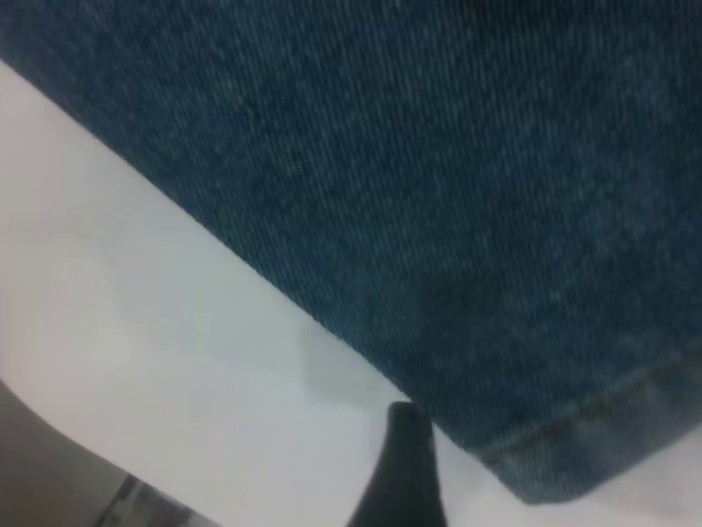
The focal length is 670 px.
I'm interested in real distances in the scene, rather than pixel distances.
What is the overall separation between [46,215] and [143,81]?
0.044 metres

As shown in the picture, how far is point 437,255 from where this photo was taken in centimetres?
11.6

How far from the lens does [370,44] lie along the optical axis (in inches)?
4.09

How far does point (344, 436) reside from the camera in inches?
6.03

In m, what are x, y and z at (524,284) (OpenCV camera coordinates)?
(0.031, 0.003, 0.116)

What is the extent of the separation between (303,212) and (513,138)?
0.122 feet

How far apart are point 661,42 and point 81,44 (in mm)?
91

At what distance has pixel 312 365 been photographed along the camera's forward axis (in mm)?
146

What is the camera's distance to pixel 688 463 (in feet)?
0.468

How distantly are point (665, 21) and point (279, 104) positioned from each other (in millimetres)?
59

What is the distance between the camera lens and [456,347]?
0.123 metres

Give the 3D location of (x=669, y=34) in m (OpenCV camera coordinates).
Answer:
(0.048, -0.035, 0.099)

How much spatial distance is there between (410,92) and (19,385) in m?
0.118

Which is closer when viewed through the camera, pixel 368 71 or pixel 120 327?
pixel 368 71

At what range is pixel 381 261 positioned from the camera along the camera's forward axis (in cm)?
11.8

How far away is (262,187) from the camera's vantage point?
11.6 centimetres

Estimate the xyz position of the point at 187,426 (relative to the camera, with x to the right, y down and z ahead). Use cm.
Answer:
(-3.7, 3.7, 15.9)

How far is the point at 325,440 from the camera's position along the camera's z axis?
0.155 m

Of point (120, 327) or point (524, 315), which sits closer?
point (524, 315)
